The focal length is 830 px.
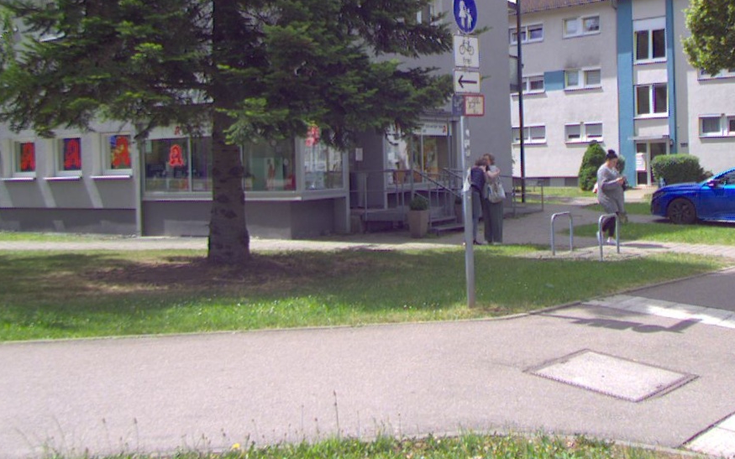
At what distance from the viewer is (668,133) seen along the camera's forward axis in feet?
125

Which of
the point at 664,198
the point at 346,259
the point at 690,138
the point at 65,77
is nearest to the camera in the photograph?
the point at 65,77

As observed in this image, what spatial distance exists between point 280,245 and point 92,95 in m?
5.64

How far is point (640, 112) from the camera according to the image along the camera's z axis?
3970 cm

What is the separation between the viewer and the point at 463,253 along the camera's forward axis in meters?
13.5

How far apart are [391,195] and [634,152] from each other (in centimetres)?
2323

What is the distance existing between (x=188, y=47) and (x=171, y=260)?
4.01 m

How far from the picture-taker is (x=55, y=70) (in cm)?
1007

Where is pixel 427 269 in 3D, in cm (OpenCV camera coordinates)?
(83, 52, 1153)

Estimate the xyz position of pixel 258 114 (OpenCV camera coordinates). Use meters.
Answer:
(-1.21, -1.24, 9.29)

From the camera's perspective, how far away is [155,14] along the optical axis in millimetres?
10024

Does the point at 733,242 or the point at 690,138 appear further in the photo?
the point at 690,138

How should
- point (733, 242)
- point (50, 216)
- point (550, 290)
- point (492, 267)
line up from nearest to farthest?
point (550, 290) → point (492, 267) → point (733, 242) → point (50, 216)

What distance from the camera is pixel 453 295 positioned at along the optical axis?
8.56 meters

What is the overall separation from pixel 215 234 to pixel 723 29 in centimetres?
2566

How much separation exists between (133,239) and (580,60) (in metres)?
29.7

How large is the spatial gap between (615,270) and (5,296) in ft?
24.4

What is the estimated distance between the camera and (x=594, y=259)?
1190 cm

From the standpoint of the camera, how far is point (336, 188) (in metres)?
18.0

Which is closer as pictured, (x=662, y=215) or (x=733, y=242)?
(x=733, y=242)

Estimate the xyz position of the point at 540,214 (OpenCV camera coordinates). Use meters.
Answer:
(4.56, -0.38, 21.79)

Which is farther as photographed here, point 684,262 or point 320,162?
point 320,162

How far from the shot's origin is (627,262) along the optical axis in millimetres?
11478
